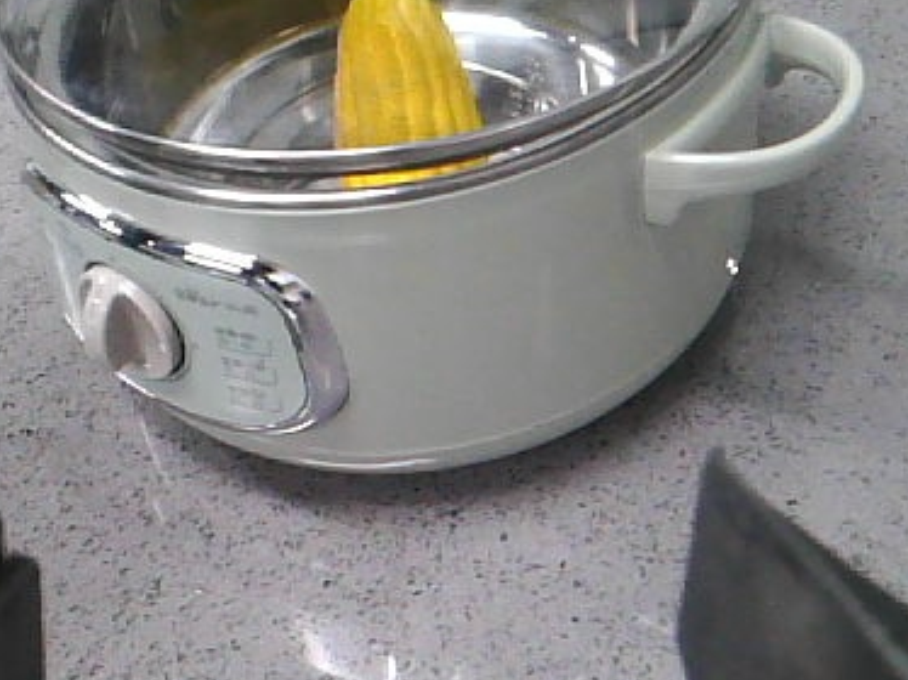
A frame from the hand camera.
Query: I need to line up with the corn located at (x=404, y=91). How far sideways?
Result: 2.0cm to the right
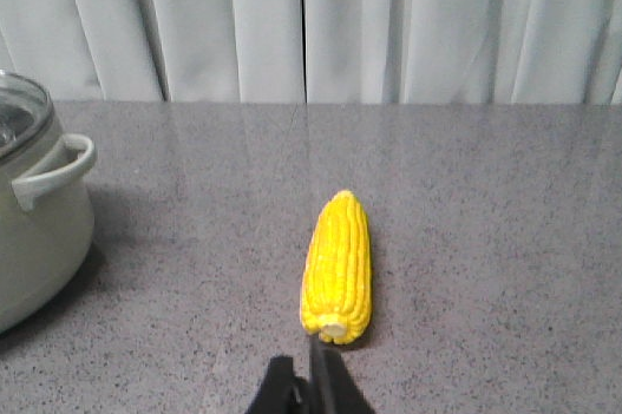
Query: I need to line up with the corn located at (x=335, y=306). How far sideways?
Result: 2.2cm to the right
